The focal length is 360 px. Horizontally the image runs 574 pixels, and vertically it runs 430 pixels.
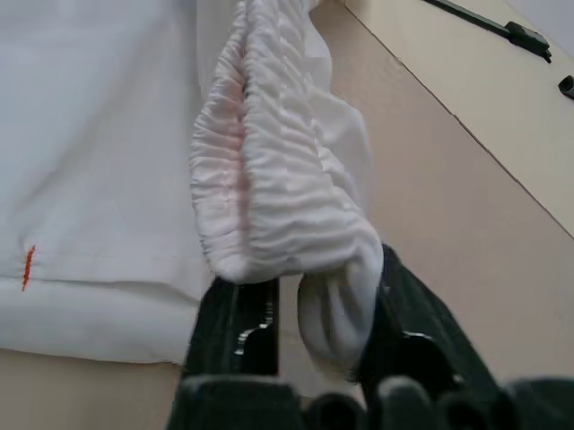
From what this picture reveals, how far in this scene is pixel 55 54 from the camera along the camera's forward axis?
0.563 feet

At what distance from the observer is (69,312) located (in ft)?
0.37

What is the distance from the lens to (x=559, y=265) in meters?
0.24

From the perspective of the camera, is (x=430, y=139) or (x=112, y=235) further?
(x=430, y=139)

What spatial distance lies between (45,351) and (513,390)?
123 millimetres

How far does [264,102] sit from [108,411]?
10.5 centimetres

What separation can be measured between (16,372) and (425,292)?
0.12 m

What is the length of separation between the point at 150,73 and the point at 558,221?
0.30 metres

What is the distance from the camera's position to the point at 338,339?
0.209 feet

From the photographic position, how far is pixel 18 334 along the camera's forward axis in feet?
0.35

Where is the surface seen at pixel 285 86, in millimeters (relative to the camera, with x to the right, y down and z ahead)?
(0, -26, 74)

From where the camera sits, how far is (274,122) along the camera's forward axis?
6.8 cm

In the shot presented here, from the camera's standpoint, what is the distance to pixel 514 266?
0.22 meters

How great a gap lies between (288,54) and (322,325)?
0.06 metres

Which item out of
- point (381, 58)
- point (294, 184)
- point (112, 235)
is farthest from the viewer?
point (381, 58)

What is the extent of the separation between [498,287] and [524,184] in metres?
0.12

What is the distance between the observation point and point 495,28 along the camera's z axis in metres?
0.47

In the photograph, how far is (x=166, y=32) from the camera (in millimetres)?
207

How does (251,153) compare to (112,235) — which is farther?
(112,235)

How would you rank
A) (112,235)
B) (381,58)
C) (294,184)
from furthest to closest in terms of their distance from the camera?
(381,58) → (112,235) → (294,184)

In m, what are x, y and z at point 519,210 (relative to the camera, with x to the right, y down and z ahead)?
(0.173, -0.002, 0.260)

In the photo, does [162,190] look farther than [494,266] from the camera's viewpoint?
No

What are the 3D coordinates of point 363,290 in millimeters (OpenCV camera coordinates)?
(14, 13, 62)
